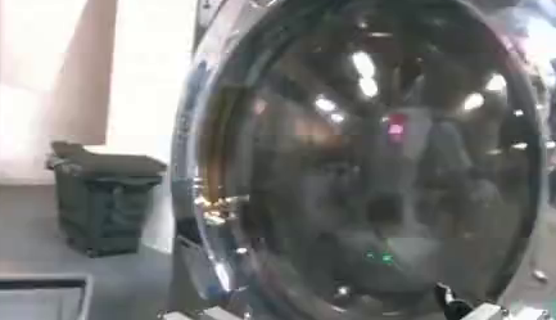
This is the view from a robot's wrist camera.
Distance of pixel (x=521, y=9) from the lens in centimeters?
34.7
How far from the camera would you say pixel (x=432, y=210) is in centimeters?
43.5
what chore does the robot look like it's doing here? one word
Laundry
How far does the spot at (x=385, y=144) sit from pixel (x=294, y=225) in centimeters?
16.7
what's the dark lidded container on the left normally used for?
Holding trash or other waste
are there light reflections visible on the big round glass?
Yes, several bright lights are reflected in the glass.
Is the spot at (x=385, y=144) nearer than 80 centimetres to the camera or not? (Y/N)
Y
